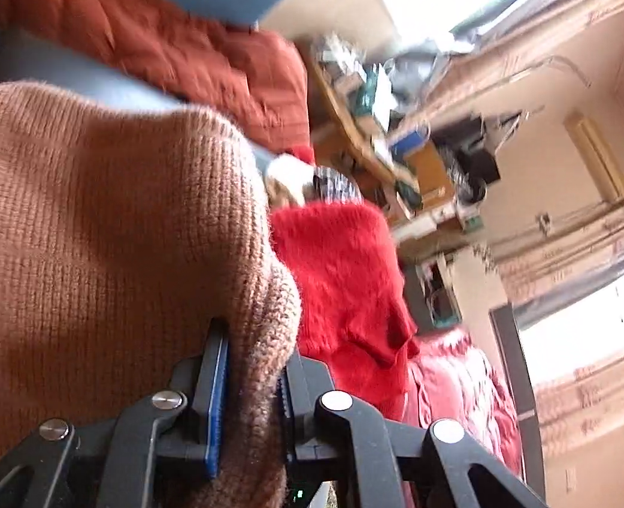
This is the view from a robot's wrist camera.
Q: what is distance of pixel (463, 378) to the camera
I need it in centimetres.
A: Approx. 131 cm.
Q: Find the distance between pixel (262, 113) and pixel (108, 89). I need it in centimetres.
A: Approx. 39 cm.
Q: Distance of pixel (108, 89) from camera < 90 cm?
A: Yes.
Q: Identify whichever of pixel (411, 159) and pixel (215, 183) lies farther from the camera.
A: Pixel (411, 159).
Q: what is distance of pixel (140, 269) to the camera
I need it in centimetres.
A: Approx. 12 cm.
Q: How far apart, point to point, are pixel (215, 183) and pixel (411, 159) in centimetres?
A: Approx. 238 cm.
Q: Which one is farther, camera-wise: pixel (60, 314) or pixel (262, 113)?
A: Pixel (262, 113).
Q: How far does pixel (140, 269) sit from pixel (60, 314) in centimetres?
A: Approx. 4 cm.
